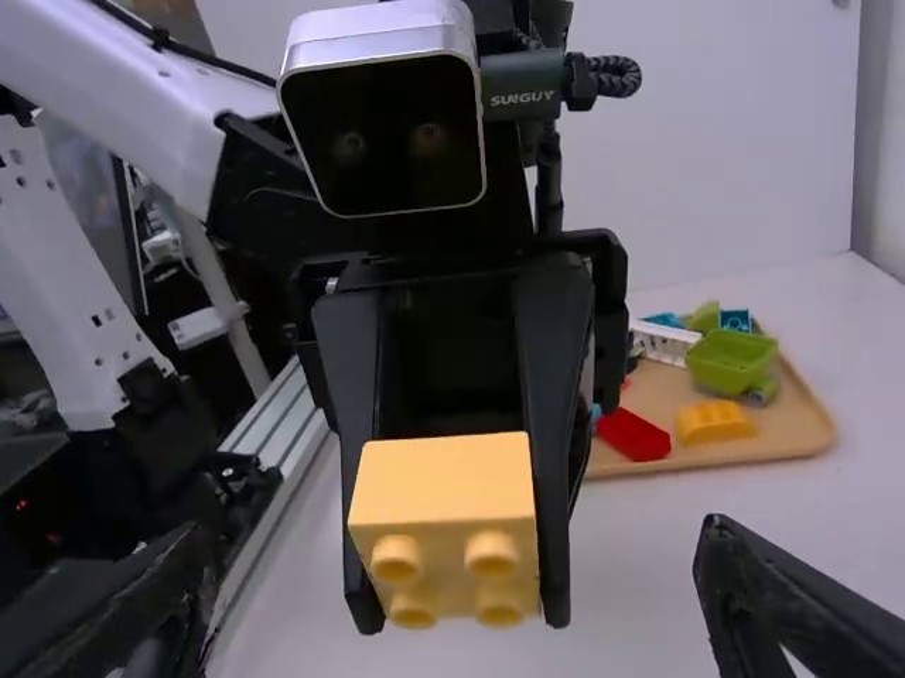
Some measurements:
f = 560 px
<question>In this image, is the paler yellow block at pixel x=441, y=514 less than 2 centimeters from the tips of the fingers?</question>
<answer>Yes.</answer>
